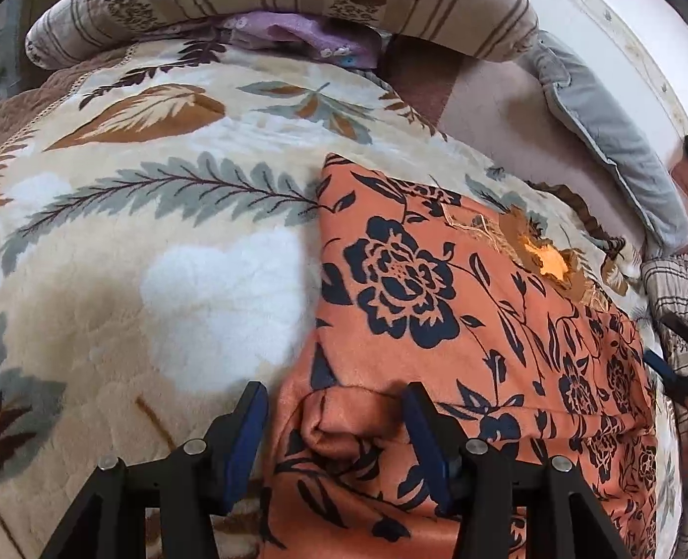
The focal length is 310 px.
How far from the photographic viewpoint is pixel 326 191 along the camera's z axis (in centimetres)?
17.9

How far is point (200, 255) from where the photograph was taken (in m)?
0.145

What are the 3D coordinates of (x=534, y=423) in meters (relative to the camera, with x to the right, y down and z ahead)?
(0.108, 0.077, 0.132)

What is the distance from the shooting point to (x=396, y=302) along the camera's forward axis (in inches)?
5.65

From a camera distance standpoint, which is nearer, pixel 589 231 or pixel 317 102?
pixel 317 102

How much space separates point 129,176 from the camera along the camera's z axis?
0.160 meters

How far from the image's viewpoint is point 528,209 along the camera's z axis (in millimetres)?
375

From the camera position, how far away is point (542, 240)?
30.1 centimetres

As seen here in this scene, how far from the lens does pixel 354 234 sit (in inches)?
6.28

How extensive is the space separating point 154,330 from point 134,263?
41mm

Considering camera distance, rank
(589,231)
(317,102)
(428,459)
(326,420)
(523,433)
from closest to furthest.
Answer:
(428,459)
(326,420)
(523,433)
(317,102)
(589,231)

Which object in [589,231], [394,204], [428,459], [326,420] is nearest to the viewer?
[428,459]

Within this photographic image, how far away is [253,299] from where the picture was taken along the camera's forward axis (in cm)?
14.3

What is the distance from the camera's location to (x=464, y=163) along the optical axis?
0.368 meters

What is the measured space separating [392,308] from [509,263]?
0.138 m

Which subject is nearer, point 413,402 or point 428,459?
point 428,459

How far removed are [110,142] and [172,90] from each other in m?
0.090

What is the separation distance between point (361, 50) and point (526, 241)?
0.328m

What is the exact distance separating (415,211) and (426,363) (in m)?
0.115

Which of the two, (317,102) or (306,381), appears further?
(317,102)

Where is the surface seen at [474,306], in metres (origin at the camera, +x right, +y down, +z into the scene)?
(0.078, 0.015, 0.169)

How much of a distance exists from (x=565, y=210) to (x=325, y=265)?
51.5 centimetres

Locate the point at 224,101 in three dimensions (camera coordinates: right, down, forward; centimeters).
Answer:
(-11.3, -17.7, 24.6)
